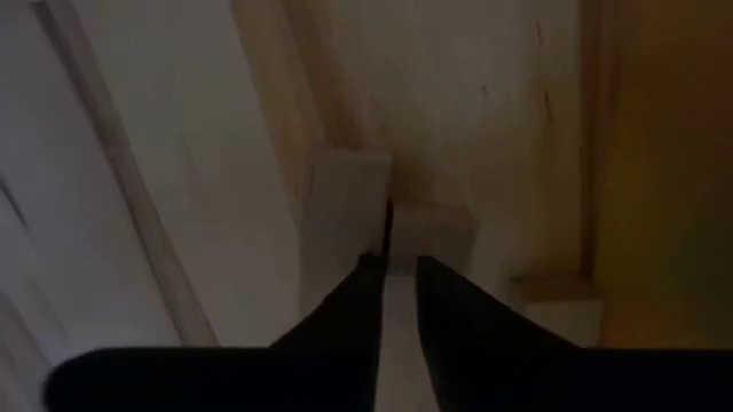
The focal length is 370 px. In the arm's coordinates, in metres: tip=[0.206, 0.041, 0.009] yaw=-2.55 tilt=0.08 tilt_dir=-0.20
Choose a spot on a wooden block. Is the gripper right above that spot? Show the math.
Wooden block: pixel (345, 210)
Spot straight below the gripper: (403, 270)
Error right in the picture ≈ -0.018 m
Error up in the picture ≈ 0.018 m
Picture right, in the arm's axes = (cos(yaw), sin(yaw)) = (cos(-2.55), sin(-2.55)) = (-0.830, -0.558)
Picture up, in the arm's axes = (-sin(yaw), cos(yaw)) = (0.558, -0.830)
Move = error right * picture right + error up * picture up = -0.018 * (-0.830, -0.558) + 0.018 * (0.558, -0.830) = (0.025, -0.005) m
Goal = tip + move = (0.206, 0.041) + (0.025, -0.005) = (0.231, 0.036) m
Distance to move = sqrt(0.025^2 + (-0.005)^2) = 0.025 m
Lined up (within 0.02 m)? 0.025 >= 0.02, so no
